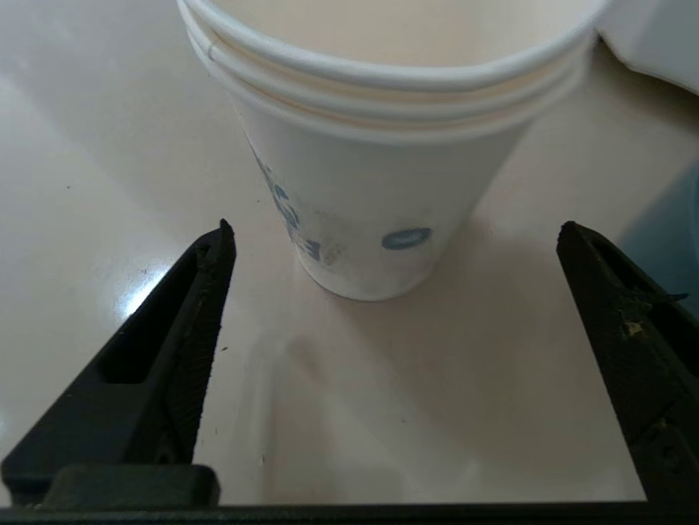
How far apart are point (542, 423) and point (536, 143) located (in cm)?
11.8

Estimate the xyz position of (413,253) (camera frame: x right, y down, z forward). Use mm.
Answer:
(19, -3, 140)

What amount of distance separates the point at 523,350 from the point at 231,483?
0.103 metres

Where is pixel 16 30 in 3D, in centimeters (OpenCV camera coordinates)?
(-17.1, -11.9, 24.7)

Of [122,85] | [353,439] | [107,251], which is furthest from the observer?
[122,85]

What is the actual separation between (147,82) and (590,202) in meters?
0.206

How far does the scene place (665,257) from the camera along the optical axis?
0.424ft

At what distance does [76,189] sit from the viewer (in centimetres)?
19.7

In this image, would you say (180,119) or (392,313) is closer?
(392,313)

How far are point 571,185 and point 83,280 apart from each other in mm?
194

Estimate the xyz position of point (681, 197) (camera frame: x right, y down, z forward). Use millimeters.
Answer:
(95, -18, 132)

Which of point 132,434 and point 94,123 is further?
point 94,123

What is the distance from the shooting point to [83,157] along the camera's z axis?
0.673 feet

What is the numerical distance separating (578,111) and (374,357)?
148 millimetres

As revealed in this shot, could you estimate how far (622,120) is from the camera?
0.209 m

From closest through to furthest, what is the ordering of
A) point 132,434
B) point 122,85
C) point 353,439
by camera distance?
point 132,434 → point 353,439 → point 122,85

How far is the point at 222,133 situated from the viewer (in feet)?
0.691

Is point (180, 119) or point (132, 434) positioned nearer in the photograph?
point (132, 434)

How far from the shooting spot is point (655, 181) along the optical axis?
0.193 meters

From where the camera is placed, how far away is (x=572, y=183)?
19.4 cm

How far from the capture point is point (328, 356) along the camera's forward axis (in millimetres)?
161

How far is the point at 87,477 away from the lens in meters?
0.061

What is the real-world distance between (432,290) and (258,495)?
0.087 meters
